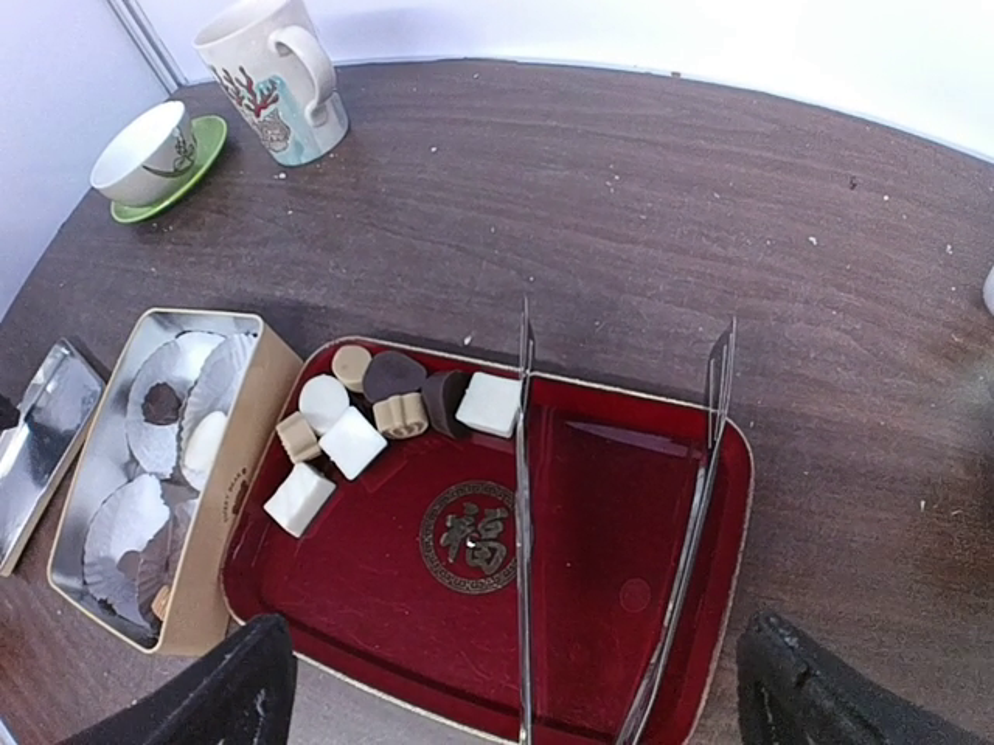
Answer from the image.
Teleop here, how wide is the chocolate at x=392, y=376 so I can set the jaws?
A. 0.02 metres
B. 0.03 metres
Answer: B.
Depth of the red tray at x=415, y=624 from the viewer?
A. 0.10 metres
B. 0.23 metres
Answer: B.
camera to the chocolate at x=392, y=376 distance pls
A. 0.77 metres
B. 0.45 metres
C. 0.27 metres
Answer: C.
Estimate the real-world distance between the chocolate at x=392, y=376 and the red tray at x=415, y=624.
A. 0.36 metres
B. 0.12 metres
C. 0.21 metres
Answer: B.
